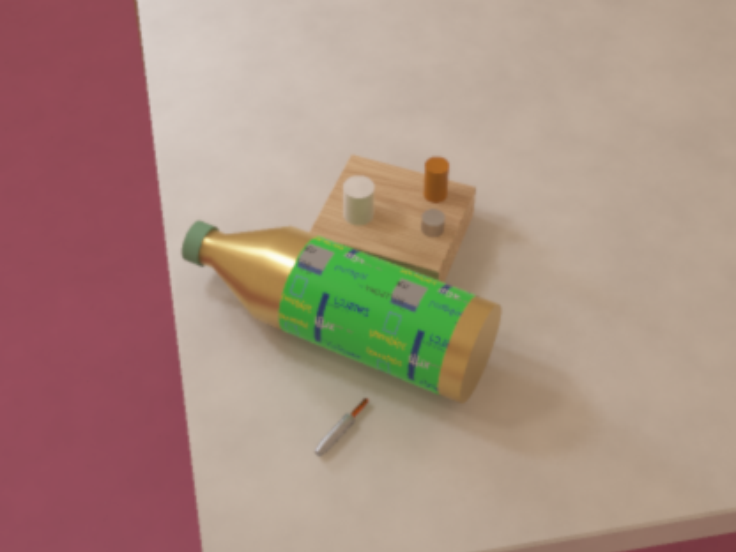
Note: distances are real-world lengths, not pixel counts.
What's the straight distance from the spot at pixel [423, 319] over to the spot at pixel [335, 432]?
about 0.09 m
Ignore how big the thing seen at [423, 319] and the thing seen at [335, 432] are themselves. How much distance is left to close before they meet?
about 0.02 m
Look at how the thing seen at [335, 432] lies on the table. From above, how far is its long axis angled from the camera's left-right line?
about 53 deg
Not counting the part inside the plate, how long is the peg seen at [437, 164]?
about 0.03 m
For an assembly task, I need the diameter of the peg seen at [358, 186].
about 0.02 m
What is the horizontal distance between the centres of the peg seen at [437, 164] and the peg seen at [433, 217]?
about 0.03 m
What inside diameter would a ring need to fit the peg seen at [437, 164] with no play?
about 0.02 m
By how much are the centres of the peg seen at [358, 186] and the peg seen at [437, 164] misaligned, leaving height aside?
about 0.06 m
